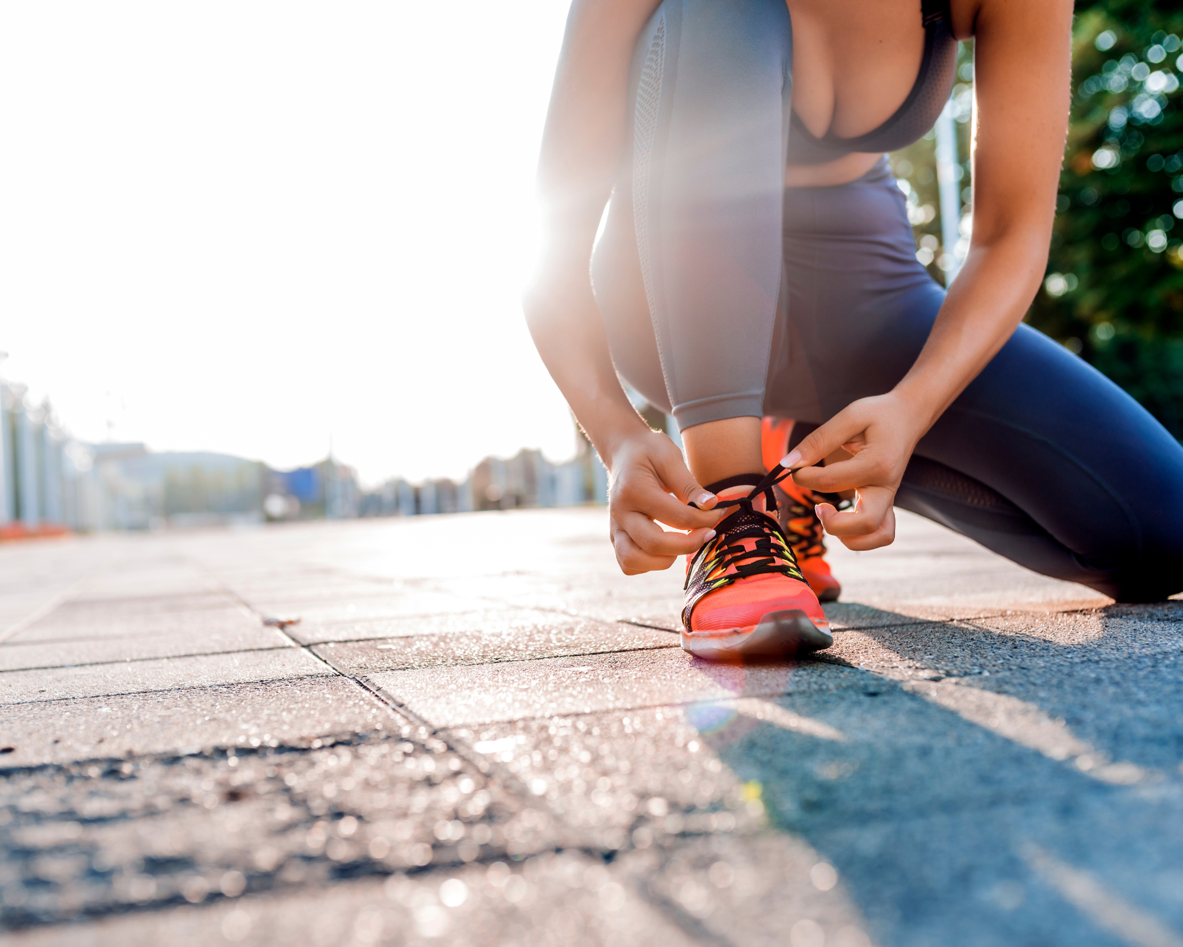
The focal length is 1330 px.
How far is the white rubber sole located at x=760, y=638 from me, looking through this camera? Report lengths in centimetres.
84.4 cm
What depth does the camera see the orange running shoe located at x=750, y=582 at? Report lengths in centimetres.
86.3 cm
